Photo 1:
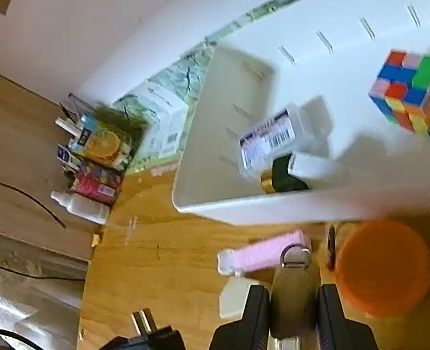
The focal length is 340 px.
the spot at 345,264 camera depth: 0.23 metres
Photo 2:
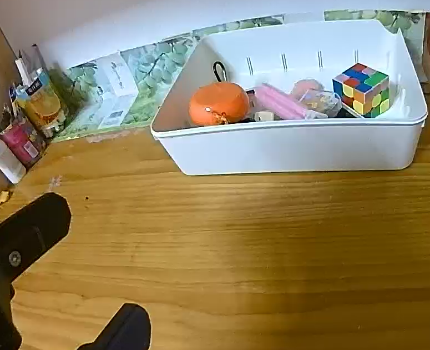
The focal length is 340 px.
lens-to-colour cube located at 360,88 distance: 0.38 metres
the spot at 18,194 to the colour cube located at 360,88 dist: 0.61 metres
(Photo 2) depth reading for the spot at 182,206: 0.42 metres
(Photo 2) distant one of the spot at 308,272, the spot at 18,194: The spot at 18,194
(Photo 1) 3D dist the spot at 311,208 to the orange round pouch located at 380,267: 0.08 metres
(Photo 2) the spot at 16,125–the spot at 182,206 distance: 0.41 metres
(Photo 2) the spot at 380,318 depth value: 0.25 metres
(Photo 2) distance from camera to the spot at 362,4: 0.42 metres
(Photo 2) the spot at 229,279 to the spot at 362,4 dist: 0.41 metres
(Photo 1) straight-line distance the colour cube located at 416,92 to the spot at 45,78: 0.64 metres
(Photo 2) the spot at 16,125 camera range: 0.58 metres
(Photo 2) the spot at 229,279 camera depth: 0.33 metres
